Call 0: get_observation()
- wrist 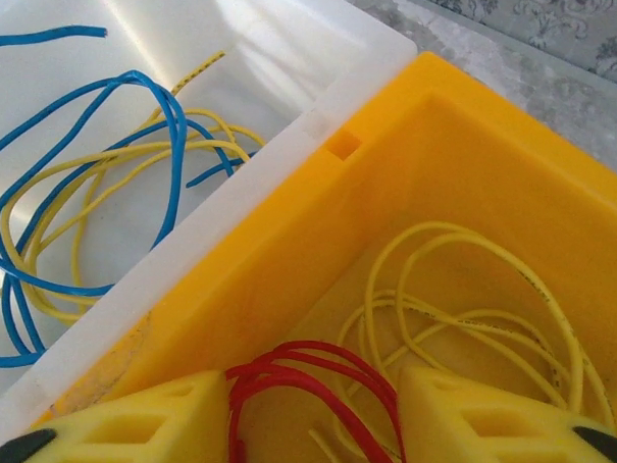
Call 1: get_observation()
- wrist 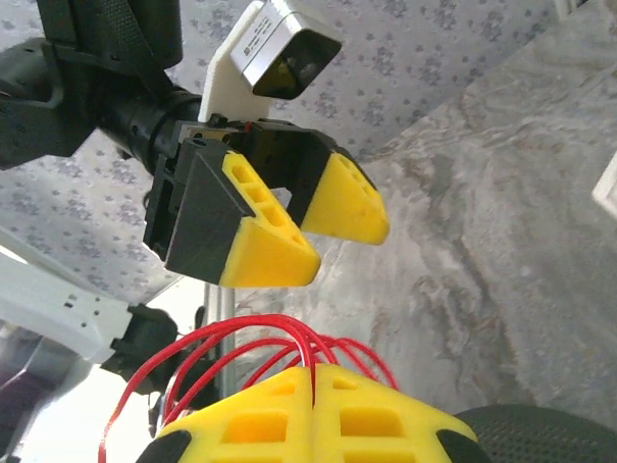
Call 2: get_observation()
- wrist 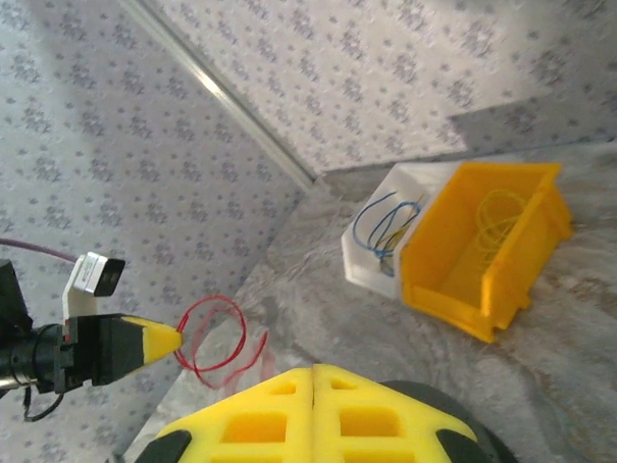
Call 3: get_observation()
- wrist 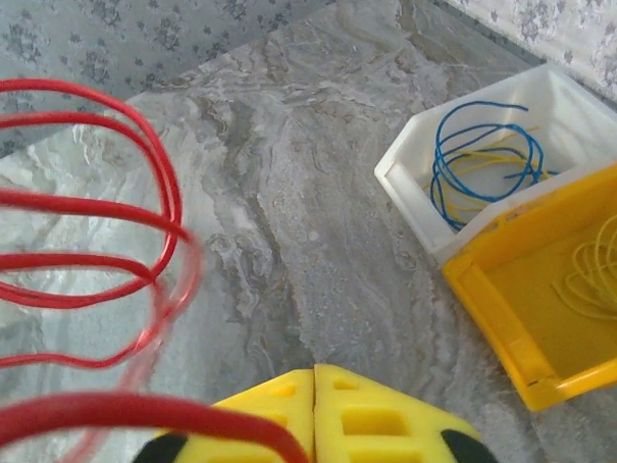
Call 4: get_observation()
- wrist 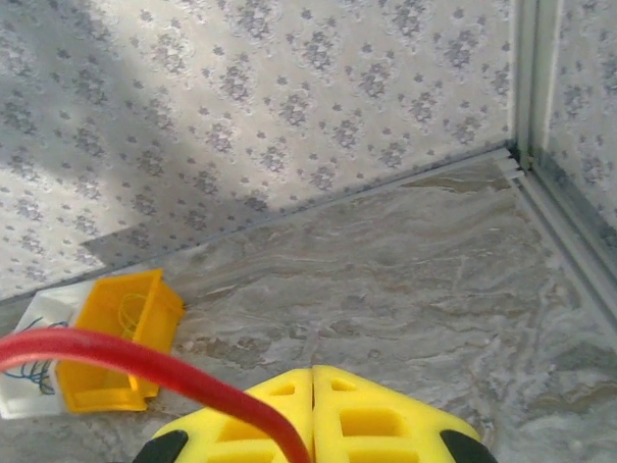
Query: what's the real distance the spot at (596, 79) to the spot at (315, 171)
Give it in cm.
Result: 37.3 cm
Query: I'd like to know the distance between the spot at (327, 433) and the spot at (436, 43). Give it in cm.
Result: 54.6 cm
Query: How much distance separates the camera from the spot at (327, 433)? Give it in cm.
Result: 6.2 cm
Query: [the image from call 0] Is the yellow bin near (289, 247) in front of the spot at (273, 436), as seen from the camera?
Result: yes
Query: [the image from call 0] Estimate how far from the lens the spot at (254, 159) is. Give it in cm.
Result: 9.9 cm
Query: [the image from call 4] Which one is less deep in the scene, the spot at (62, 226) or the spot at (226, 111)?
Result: the spot at (226, 111)
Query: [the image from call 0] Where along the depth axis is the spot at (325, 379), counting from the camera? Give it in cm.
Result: 14.8 cm
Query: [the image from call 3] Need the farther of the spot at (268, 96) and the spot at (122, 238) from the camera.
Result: the spot at (268, 96)
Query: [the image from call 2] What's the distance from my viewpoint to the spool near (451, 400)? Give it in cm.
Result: 32.1 cm
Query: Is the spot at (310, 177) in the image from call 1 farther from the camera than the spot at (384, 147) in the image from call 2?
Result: no
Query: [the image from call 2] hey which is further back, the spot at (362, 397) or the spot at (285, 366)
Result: the spot at (285, 366)
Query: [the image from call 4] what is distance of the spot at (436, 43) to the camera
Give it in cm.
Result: 50.8 cm
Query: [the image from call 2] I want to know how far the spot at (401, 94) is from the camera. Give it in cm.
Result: 61.6 cm
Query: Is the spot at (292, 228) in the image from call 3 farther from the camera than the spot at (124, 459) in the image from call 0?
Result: yes
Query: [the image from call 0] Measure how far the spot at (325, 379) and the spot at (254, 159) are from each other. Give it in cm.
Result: 9.0 cm
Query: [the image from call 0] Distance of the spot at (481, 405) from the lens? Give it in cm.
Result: 7.1 cm
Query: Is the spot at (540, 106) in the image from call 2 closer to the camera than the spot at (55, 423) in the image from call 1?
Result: yes
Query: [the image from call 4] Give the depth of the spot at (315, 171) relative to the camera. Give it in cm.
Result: 63.8 cm
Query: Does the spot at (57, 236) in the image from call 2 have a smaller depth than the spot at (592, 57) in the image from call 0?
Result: no
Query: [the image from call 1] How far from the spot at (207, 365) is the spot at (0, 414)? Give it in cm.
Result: 61.7 cm
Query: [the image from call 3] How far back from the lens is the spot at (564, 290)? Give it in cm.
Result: 32.6 cm
